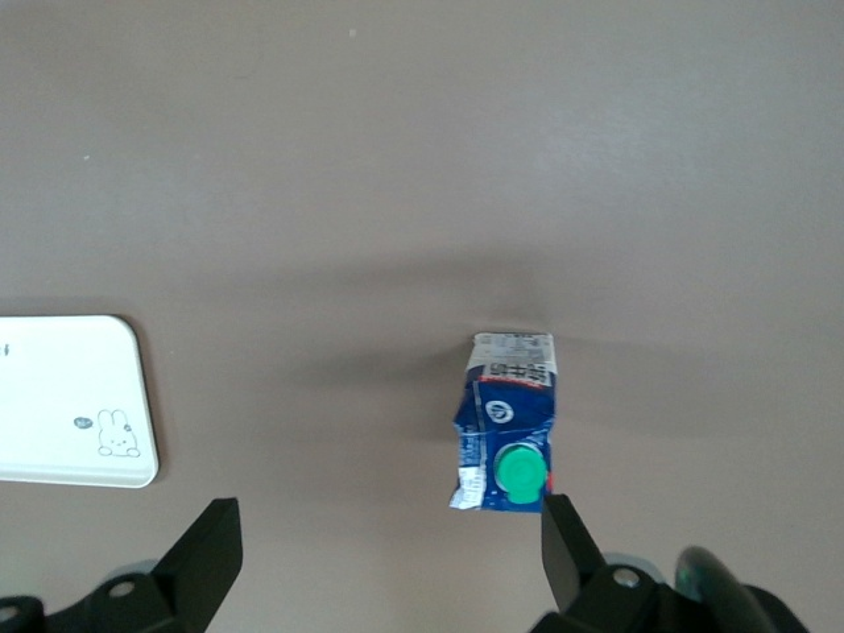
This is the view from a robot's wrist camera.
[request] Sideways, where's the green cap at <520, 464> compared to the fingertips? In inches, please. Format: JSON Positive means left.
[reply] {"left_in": -2.9}
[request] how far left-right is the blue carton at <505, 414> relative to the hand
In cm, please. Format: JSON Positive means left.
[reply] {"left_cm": -6.6}
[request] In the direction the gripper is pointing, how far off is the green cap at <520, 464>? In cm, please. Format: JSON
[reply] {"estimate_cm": 15.7}
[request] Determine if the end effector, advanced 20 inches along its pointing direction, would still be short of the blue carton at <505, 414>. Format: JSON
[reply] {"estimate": false}
